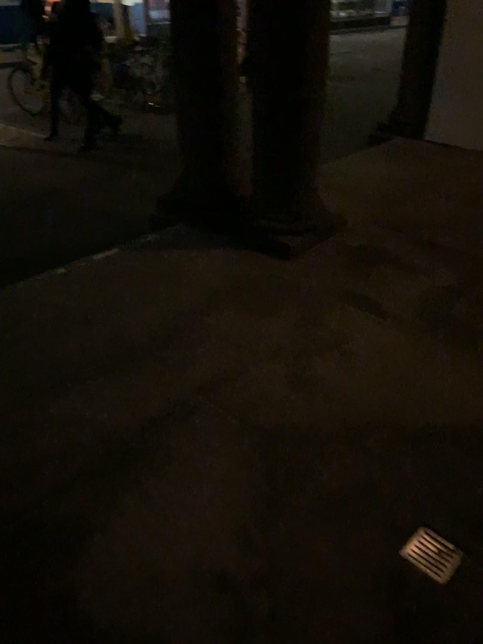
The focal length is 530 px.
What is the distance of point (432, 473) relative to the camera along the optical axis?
1.79 m

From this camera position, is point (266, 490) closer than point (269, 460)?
Yes

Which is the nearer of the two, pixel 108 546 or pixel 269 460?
pixel 108 546

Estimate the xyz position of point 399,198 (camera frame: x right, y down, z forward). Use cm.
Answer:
(120, -88, 400)

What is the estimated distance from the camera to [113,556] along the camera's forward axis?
1.53 metres

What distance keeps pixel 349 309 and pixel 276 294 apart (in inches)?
15.4

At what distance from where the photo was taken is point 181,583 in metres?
1.46

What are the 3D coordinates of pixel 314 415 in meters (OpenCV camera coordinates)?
(0.28, 0.38, 2.03)

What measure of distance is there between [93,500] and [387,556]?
915 millimetres

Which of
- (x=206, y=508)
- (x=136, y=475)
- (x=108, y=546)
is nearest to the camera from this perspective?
(x=108, y=546)

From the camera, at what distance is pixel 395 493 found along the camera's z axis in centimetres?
172

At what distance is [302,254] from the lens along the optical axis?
3.20 meters

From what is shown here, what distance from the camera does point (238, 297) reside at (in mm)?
2791

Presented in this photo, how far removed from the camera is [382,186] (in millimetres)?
4242

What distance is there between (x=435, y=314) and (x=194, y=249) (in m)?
1.50

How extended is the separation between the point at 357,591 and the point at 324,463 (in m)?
0.46

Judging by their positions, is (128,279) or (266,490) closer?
(266,490)

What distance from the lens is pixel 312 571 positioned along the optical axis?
1.49m

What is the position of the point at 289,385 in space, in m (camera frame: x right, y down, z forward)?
(0.20, 0.29, 2.18)

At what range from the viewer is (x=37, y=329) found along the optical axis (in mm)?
2559

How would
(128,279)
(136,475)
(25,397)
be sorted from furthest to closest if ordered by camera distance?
1. (128,279)
2. (25,397)
3. (136,475)

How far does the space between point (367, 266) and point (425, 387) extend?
1.08 m

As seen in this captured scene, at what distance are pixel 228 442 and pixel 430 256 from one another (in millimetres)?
1915
